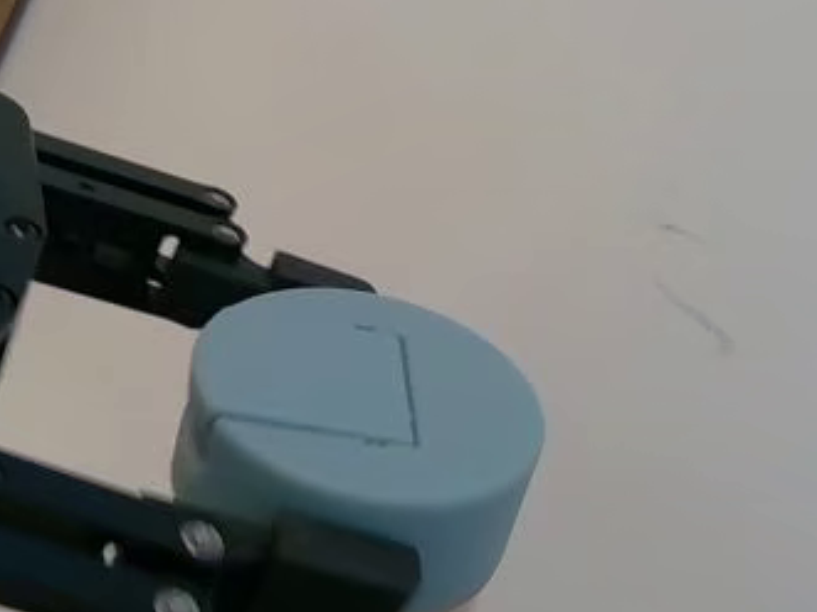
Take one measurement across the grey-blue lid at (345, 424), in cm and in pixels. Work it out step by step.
Actual span ≈ 4.8 cm
Opposite edges: (195, 348), (516, 512)
Span in pixels = sqrt((516 - 195)^2 + (512 - 348)^2) = 360 px
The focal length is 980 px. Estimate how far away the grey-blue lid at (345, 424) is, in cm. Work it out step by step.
Distance = focal length * actual span / span in pixels = 980 * 4.8 / 360 = 13.1 cm
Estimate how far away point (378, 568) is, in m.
0.114
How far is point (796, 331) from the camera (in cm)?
33.8
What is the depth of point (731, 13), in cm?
37.5
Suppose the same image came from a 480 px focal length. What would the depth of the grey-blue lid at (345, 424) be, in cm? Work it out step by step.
Distance = focal length * actual span / span in pixels = 480 * 4.8 / 360 = 6.4 cm
